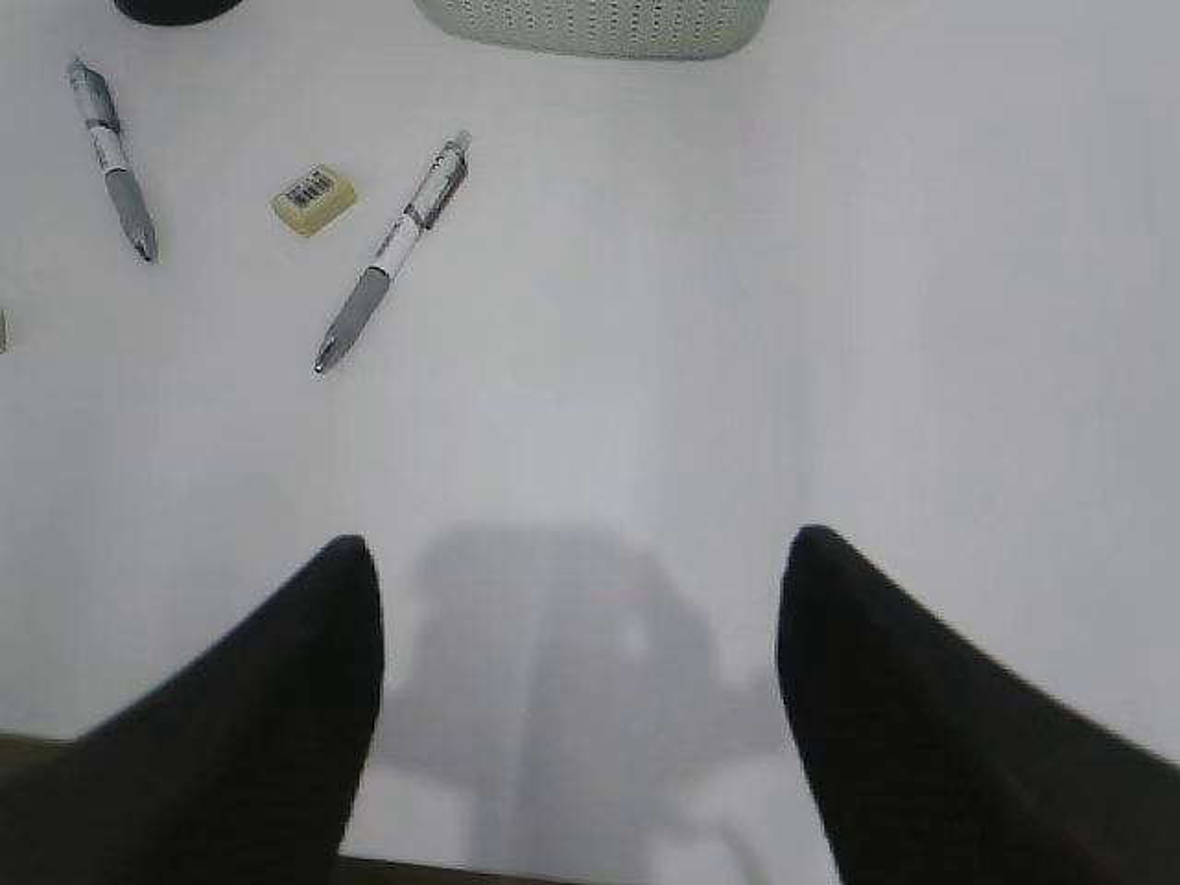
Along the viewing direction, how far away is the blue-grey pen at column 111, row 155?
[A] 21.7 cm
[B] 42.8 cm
[B] 42.8 cm

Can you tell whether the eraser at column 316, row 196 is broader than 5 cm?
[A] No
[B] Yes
[A] No

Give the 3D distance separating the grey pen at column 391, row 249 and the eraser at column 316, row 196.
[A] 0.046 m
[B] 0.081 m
[A] 0.046 m

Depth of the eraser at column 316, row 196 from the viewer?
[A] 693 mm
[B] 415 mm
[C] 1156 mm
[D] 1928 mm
[B] 415 mm

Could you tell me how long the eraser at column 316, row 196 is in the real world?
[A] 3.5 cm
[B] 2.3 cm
[A] 3.5 cm

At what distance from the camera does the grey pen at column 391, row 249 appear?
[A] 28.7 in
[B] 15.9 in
[B] 15.9 in

